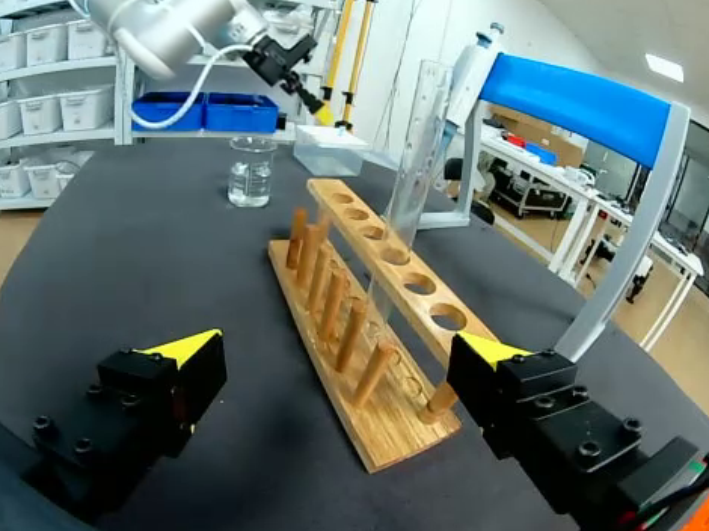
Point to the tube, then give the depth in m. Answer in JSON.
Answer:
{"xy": [412, 174], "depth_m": 0.176}

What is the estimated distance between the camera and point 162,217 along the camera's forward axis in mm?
336

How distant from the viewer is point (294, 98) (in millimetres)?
2091

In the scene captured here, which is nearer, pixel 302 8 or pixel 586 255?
pixel 302 8

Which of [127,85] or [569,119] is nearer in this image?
[569,119]

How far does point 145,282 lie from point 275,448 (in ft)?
0.621

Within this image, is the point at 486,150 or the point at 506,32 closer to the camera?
the point at 486,150

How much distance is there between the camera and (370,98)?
235.8 cm

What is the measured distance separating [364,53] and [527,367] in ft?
8.622

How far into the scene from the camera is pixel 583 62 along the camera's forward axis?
10.537 feet

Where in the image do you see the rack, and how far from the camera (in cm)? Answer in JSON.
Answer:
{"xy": [412, 305], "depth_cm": 17.1}

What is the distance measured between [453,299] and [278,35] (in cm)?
172.8

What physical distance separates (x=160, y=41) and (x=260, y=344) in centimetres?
37.6

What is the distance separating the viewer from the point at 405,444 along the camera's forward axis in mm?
170

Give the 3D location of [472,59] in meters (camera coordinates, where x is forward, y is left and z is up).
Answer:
(0.288, -0.139, 0.228)

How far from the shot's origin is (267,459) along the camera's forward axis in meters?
0.158

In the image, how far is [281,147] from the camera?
673 mm

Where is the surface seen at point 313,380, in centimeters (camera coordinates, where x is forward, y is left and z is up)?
(21.6, 2.8, -8.3)

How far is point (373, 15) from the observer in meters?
1.919
